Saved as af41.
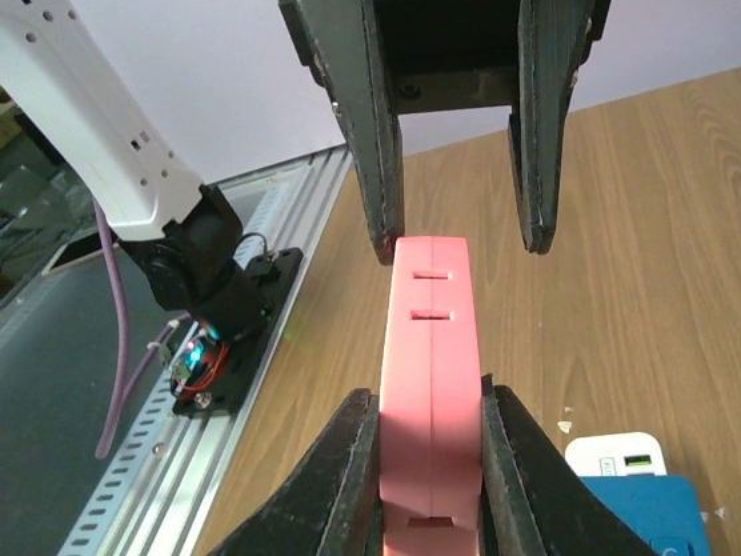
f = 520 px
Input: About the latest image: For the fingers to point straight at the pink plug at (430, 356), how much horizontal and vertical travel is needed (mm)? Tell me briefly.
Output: Correction is 0 mm to the left and 13 mm up.
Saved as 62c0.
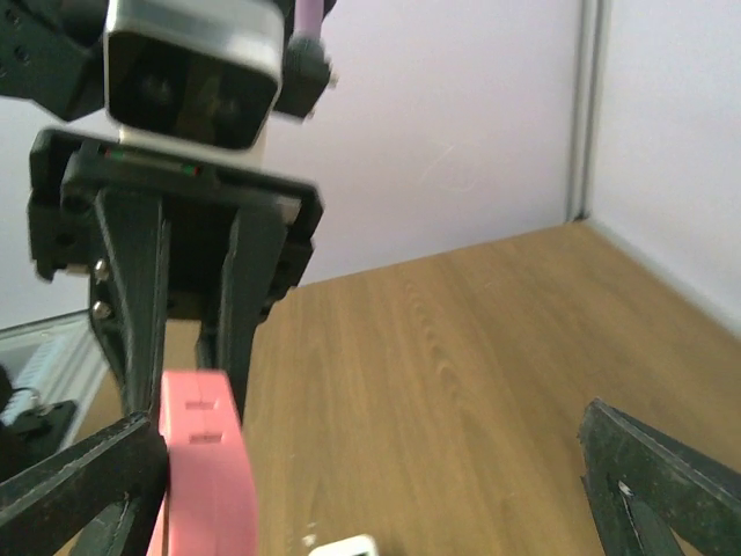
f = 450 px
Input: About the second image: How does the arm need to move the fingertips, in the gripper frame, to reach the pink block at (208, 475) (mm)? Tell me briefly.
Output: 35 mm to the left, 7 mm down and 4 mm back, gripper frame.
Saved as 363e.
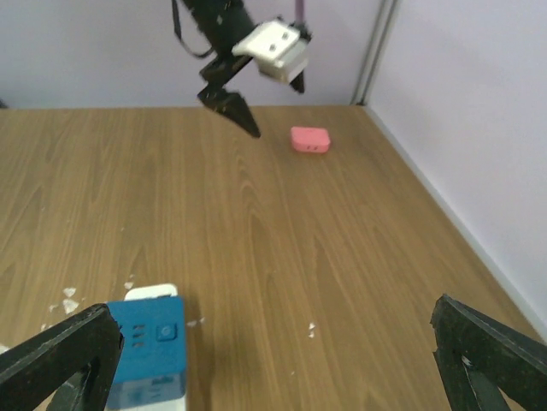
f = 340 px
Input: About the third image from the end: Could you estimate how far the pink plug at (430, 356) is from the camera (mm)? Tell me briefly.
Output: The pink plug at (430, 356) sits about 91 mm away.
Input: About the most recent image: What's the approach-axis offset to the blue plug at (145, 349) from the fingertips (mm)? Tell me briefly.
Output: 91 mm ahead.
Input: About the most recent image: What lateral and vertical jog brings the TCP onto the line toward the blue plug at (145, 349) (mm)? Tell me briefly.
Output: Roughly 90 mm to the left and 119 mm down.
